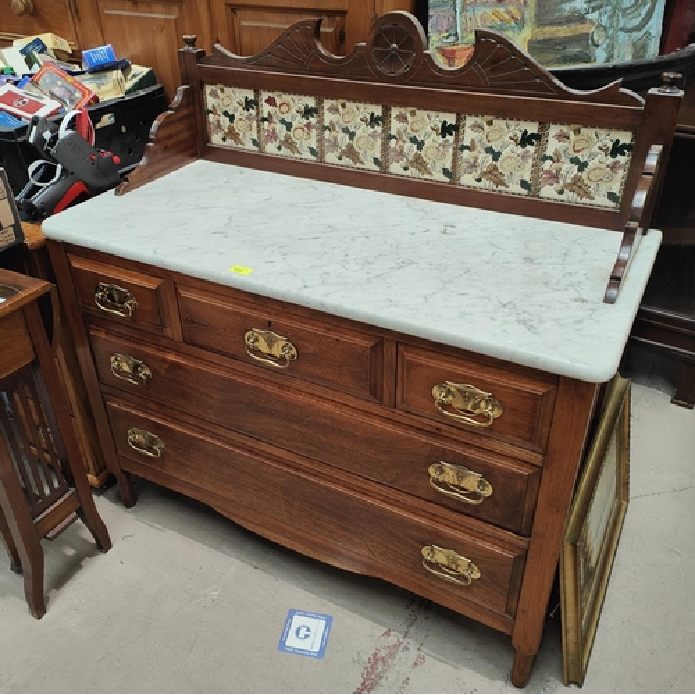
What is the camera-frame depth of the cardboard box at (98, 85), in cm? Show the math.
Edge pixels: (74, 77), (122, 72)
Actual size parallel to the image plane ≈ 12.9 cm
Size in the image = √((122 - 74)² + (77 - 72)²) = 48 px
Focal length ≈ 680 px
Depth = focal length · actual size / size in the image = 680 · 12.9 / 48 = 182.8 cm
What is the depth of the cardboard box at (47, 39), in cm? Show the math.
Edge pixels: (13, 40), (72, 54)
Actual size parallel to the image plane ≈ 17.2 cm
Size in the image = √((72 - 13)² + (54 - 40)²) = 61 px
Depth = focal length · actual size / size in the image = 680 · 17.2 / 61 = 191.7 cm
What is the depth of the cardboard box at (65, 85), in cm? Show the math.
Edge pixels: (41, 65), (93, 104)
Actual size parallel to the image plane ≈ 16.8 cm
Size in the image = √((93 - 41)² + (104 - 65)²) = 65 px
Depth = focal length · actual size / size in the image = 680 · 16.8 / 65 = 175.8 cm
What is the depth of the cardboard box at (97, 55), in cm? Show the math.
Edge pixels: (82, 62), (115, 54)
Actual size parallel to the image plane ≈ 9.3 cm
Size in the image = √((115 - 82)² + (62 - 54)²) = 34 px
Depth = focal length · actual size / size in the image = 680 · 9.3 / 34 = 186.0 cm
